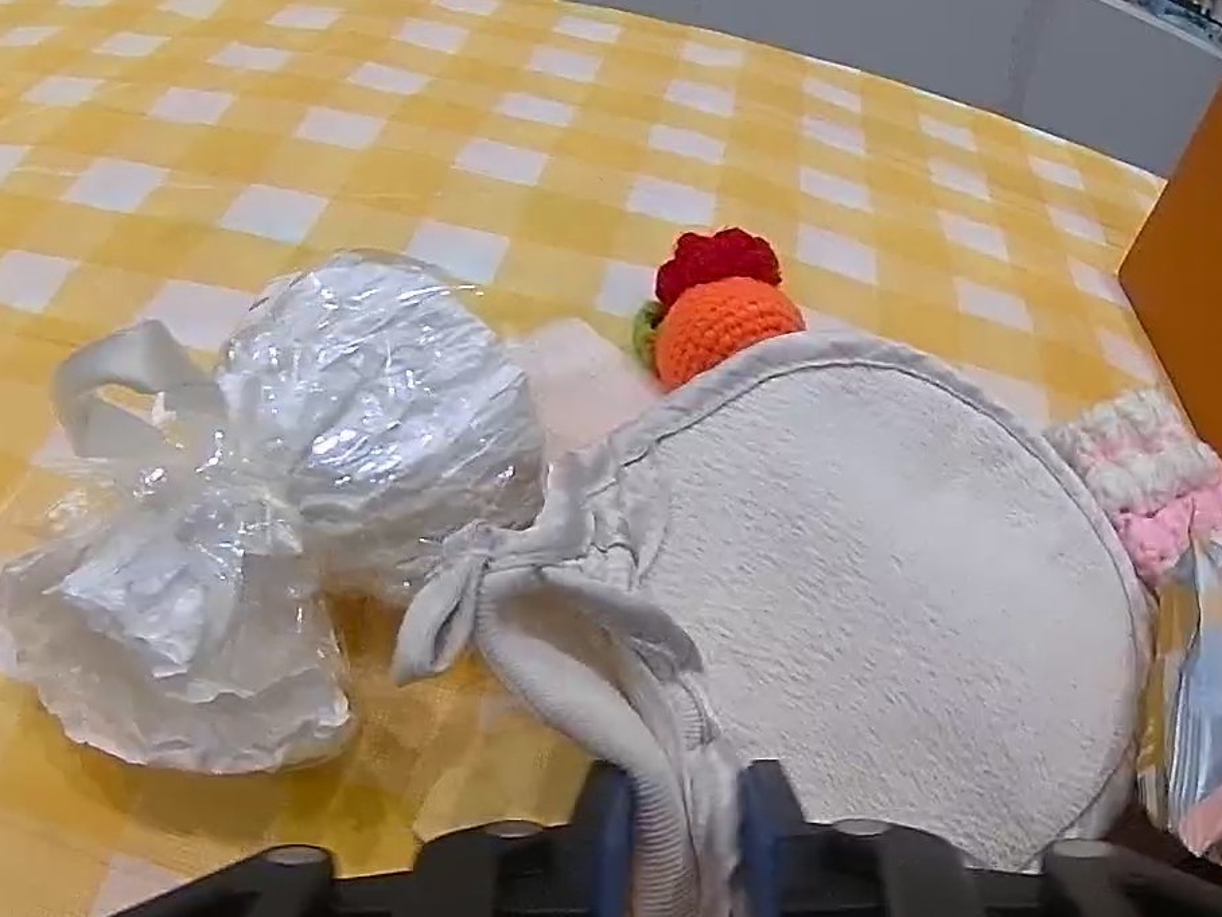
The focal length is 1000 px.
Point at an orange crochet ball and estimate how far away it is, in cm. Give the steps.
Position in the image: (734, 314)
Endpoints: (653, 351), (781, 292)
Apparent span = sqrt((781 - 653)^2 + (351 - 292)^2) = 141 px
Physical span: about 3.8 cm
Distance = focal length * physical span / apparent span = 1000 * 3.8 / 141 = 27.0 cm
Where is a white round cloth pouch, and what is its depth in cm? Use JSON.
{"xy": [831, 563], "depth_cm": 19.6}
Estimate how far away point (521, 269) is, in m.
0.30
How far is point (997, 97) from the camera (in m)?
1.53
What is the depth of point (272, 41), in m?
0.37
